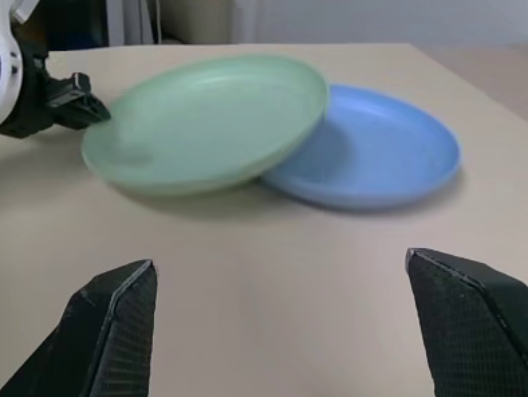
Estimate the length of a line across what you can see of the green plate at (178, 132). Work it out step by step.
Actual size ~ 19.2 cm
Opposite edges: (83, 157), (328, 95)
Apparent size = sqrt((328 - 83)**2 + (157 - 95)**2) = 253 px
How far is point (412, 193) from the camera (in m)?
0.38
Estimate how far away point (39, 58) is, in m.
0.40
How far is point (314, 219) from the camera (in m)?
0.37
